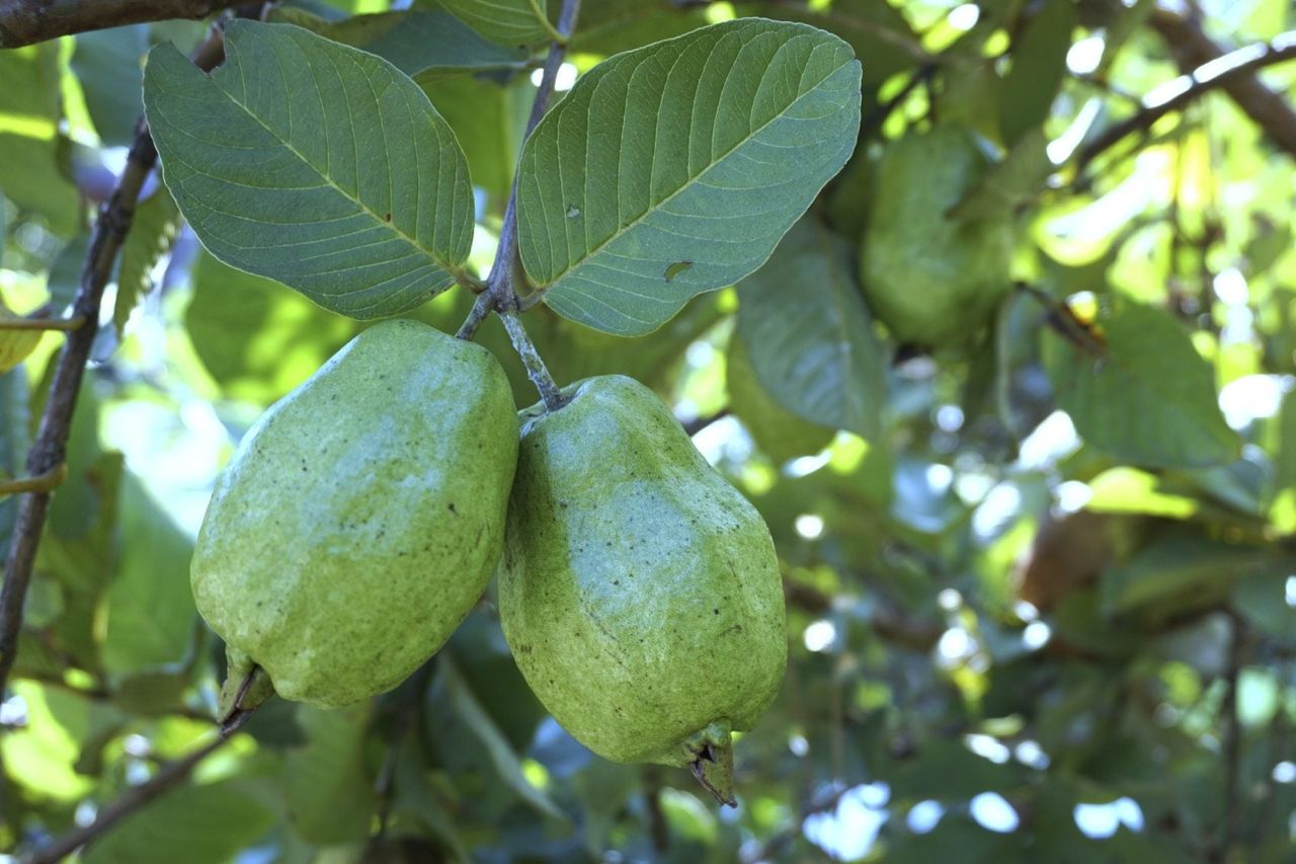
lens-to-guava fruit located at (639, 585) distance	36 cm
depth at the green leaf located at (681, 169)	39 cm
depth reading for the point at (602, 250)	39 cm
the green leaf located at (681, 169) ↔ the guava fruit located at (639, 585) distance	9 cm
